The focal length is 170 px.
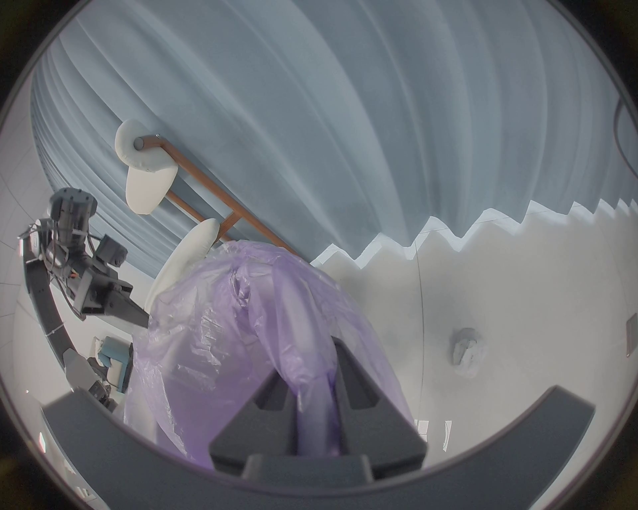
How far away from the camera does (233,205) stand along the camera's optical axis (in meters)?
0.443

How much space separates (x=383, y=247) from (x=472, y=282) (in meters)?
0.309

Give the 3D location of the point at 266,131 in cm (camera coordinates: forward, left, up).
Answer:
(29.0, 10.2, 24.4)

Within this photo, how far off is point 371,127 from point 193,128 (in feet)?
1.373

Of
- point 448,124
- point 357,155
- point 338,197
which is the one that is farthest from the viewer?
point 338,197

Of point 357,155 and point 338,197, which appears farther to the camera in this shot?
point 338,197

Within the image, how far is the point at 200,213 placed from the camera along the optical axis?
2.104ft

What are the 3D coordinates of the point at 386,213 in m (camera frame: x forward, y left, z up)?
(0.467, -0.195, 0.117)

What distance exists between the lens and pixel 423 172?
36.2 cm

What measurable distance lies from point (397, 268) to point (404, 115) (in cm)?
41.8

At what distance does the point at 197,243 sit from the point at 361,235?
1.555 feet

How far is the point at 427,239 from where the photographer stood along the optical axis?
50.5 cm

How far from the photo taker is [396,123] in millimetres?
267

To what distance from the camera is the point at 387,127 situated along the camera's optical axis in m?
0.264

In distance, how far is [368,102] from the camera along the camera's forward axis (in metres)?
0.224

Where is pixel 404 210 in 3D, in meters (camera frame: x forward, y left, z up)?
(0.405, -0.222, 0.114)

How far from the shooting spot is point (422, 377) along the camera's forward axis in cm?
31.7

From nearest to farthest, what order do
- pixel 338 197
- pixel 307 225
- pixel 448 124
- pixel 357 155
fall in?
pixel 448 124, pixel 357 155, pixel 338 197, pixel 307 225

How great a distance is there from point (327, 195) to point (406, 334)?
419 mm

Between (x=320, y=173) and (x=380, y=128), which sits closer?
(x=380, y=128)

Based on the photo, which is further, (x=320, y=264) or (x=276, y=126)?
(x=320, y=264)

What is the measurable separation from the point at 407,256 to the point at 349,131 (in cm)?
40.4

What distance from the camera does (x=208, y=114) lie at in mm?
304
